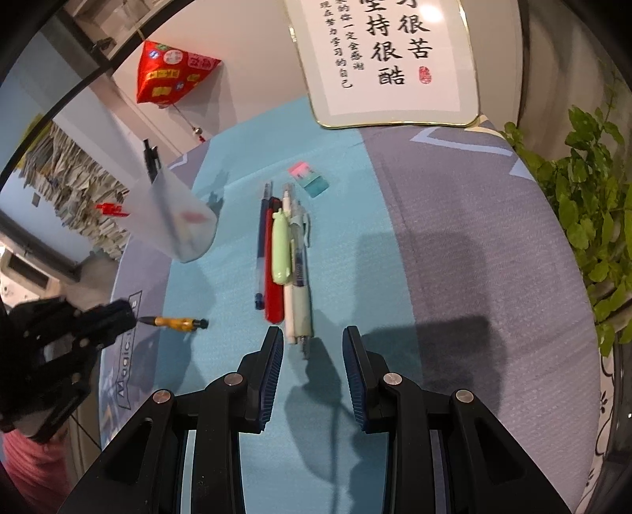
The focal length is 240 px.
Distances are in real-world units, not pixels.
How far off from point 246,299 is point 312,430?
116mm

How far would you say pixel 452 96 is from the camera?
17.0 cm

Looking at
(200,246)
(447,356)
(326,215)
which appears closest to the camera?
(447,356)

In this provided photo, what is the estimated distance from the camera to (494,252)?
0.450 ft

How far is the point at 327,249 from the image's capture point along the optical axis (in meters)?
0.189

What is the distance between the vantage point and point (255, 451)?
0.454 feet

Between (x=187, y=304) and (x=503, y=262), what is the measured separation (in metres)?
0.278

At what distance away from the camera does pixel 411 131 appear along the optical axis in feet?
0.689

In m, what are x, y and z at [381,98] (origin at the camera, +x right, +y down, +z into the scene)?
(0.072, -0.183, 0.205)

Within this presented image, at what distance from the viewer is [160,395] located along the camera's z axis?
6.2 cm

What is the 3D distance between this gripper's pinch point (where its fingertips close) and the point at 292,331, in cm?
4.0

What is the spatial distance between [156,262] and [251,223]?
0.530ft

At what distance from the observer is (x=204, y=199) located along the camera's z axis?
29.0 cm

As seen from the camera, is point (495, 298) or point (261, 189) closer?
point (495, 298)

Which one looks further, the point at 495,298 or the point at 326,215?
the point at 326,215

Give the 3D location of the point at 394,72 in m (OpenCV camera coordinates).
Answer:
(0.083, -0.203, 0.179)

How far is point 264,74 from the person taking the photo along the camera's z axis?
1.413 ft

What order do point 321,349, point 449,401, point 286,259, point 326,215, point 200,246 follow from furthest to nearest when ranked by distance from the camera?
point 200,246 > point 326,215 > point 286,259 > point 321,349 > point 449,401

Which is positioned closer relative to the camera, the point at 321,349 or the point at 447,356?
the point at 447,356

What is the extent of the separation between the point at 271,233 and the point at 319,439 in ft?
0.543

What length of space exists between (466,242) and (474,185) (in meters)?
0.059

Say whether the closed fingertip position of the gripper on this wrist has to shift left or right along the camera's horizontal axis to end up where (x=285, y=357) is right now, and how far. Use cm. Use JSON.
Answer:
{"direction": "left", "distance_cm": 2.1}

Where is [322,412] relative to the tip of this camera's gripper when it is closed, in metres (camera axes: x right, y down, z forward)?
(0.004, 0.055, 0.009)

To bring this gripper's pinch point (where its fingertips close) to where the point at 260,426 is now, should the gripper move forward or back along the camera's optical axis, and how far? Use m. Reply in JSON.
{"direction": "back", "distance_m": 0.065}

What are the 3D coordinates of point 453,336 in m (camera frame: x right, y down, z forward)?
(0.086, 0.041, 0.129)

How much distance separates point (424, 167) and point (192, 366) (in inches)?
10.84

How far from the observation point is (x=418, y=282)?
0.152m
